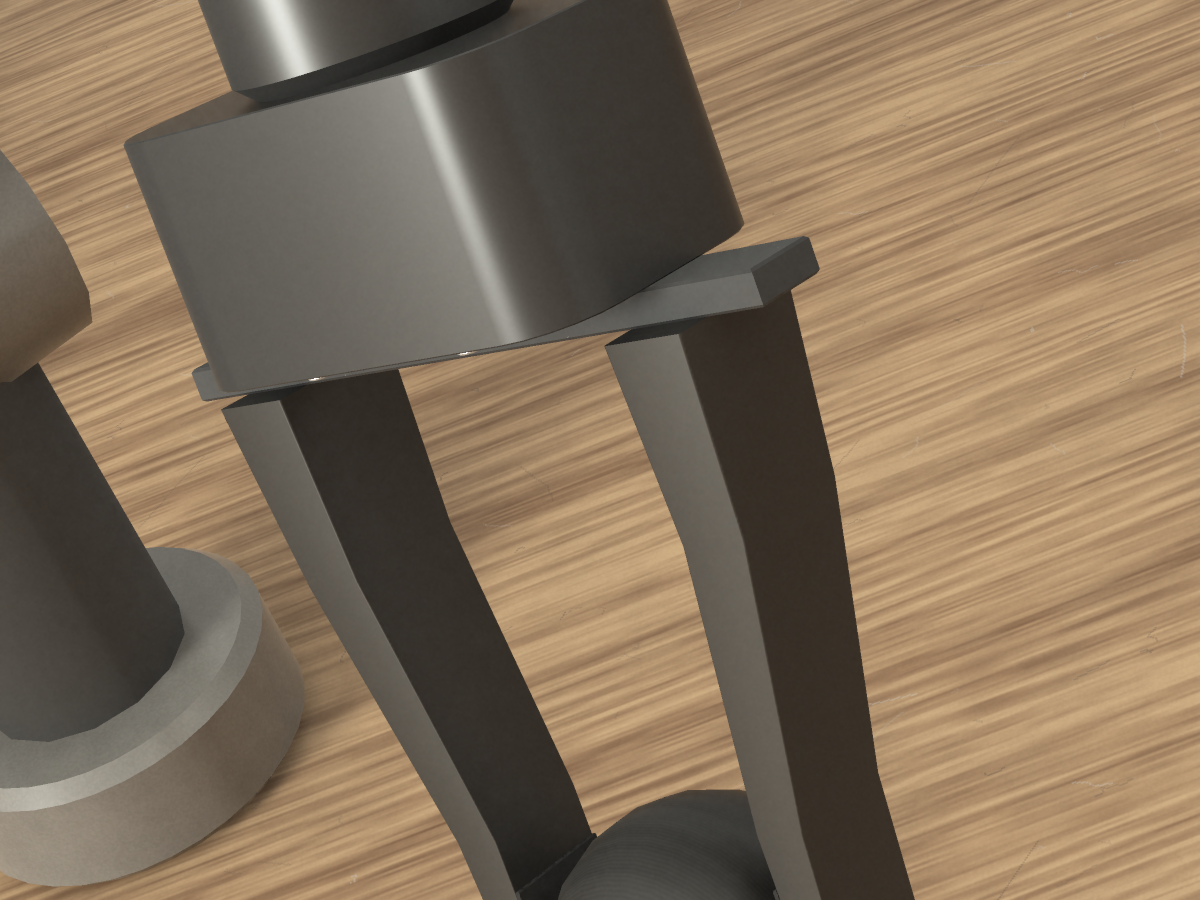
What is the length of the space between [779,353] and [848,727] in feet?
0.204

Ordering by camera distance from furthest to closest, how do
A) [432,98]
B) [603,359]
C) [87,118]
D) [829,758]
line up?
[87,118] > [603,359] > [829,758] > [432,98]

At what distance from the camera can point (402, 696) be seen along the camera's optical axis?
0.537 m

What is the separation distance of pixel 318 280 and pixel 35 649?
0.302 meters

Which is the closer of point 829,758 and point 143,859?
point 829,758

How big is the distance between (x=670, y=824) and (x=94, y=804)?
28.3 centimetres

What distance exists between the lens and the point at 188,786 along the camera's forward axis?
0.775 m

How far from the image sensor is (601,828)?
0.741m

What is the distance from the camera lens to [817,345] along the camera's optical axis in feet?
2.817

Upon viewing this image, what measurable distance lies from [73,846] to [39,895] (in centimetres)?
2.6

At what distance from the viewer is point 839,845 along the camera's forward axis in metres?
0.499

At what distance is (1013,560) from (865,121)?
0.214 metres

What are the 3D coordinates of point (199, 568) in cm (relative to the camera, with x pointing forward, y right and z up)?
(81.7, -10.3, -3.0)

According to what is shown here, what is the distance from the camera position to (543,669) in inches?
31.23

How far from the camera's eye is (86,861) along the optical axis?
77.9cm

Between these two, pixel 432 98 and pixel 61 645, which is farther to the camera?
pixel 61 645

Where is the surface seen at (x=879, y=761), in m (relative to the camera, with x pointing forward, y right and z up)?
(0.725, 0.064, -0.071)

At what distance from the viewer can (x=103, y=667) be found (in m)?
0.773

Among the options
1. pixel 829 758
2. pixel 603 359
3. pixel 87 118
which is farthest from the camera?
pixel 87 118

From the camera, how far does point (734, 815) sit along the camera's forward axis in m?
0.520

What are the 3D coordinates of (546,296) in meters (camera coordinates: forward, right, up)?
(0.462, -0.008, 0.022)

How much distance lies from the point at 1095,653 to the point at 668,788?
0.340 ft
